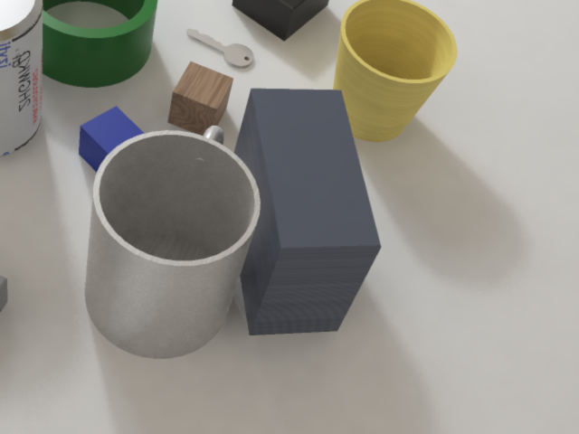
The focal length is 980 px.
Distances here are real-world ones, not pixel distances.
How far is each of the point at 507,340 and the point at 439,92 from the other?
0.211 meters

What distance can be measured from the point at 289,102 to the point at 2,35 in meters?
0.165

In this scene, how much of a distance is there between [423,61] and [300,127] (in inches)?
6.67

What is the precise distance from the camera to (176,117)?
66.4 centimetres

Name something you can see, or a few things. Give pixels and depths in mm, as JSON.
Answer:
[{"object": "cup", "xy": [393, 52], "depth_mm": 707}, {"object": "key", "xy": [230, 51], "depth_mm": 717}]

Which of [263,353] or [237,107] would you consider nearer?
[263,353]

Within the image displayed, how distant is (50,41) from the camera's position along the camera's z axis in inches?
25.33

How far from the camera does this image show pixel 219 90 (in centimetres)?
65.5

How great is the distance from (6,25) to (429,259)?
0.303 m

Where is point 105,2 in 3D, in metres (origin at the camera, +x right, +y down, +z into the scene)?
(-0.135, -0.158, 0.719)

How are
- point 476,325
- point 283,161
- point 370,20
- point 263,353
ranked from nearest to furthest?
point 283,161 → point 263,353 → point 476,325 → point 370,20

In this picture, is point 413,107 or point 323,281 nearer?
point 323,281

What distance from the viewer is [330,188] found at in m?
0.542

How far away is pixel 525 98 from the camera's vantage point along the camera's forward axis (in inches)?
29.94

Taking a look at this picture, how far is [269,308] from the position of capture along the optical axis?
1.852 feet

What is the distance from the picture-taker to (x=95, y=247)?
517 millimetres

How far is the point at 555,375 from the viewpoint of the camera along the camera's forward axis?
2.032 ft

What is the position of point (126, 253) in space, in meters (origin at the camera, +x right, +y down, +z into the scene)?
(-0.082, 0.018, 0.489)
